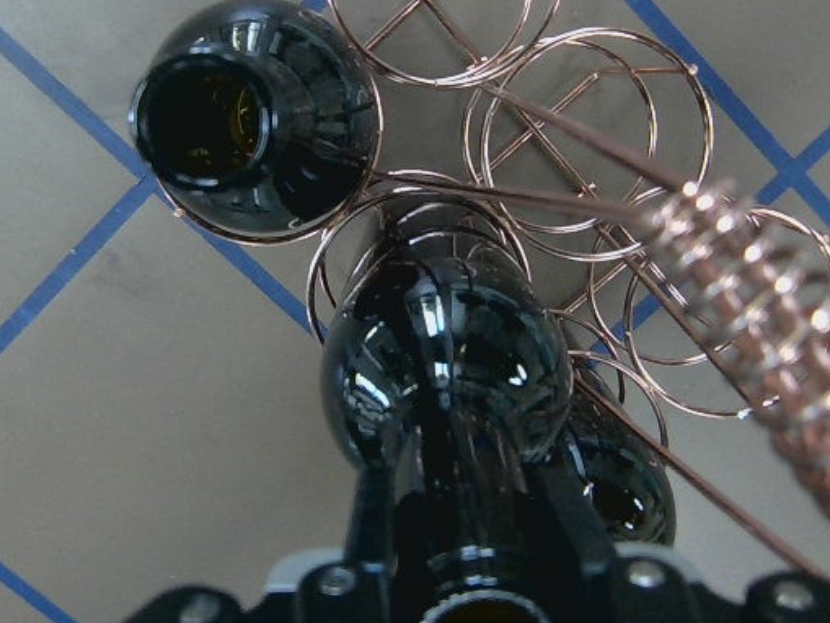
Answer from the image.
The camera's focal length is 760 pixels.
(1) Aligning with the bottle near x=255, y=110. Lateral correction? Vertical correction?
(A) right: 5.2 cm; down: 8.6 cm (B) right: 5.2 cm; up: 8.6 cm (C) left: 5.2 cm; up: 8.6 cm (D) left: 5.2 cm; down: 8.6 cm
Solution: C
(2) how far in front of the tool tip is the bottle near x=255, y=110, along the approach
(A) 4.5 cm (B) 9.6 cm
Solution: A
